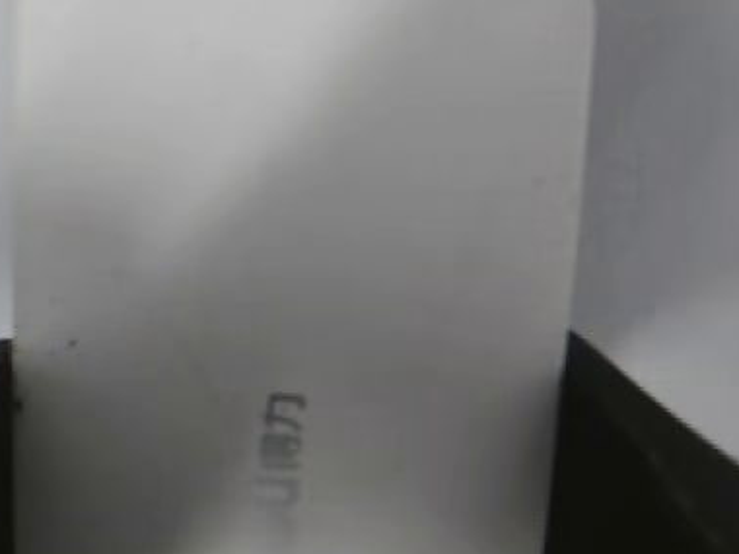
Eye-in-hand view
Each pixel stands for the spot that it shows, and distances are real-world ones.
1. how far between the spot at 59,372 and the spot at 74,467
about 1.1 cm
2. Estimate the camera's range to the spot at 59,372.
about 10.5 cm
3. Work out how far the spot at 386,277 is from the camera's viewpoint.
about 10.5 cm
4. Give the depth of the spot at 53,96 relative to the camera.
about 10.0 cm
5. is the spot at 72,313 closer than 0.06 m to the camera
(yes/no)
no
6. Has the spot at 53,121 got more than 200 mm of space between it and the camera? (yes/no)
no
